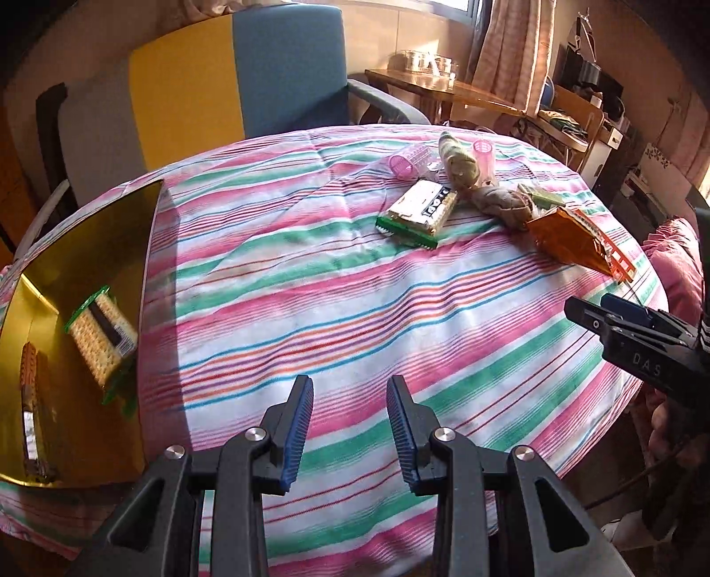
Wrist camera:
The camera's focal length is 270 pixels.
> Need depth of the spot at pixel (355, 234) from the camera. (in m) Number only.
0.243
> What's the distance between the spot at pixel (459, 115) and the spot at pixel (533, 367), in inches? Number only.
61.3
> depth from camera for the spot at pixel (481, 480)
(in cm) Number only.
5.6
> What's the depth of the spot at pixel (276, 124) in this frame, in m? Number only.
0.745
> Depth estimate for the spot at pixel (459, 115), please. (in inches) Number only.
44.8
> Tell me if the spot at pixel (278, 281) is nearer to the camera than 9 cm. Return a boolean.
false
